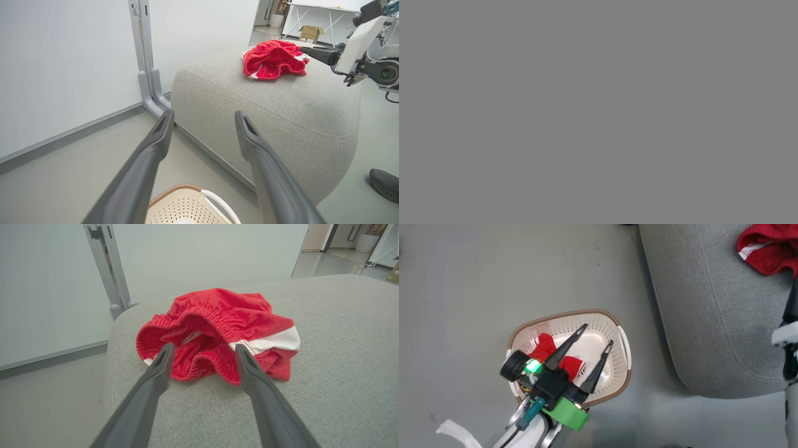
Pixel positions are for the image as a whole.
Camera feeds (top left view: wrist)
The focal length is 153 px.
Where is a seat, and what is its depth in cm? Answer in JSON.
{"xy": [280, 102], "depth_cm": 35.8}
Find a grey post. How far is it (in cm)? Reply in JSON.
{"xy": [145, 55], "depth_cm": 68.6}
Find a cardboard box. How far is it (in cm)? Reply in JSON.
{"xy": [311, 33], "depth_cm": 261.0}
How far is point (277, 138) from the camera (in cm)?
33.7
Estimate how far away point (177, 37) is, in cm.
76.3
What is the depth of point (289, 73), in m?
0.446
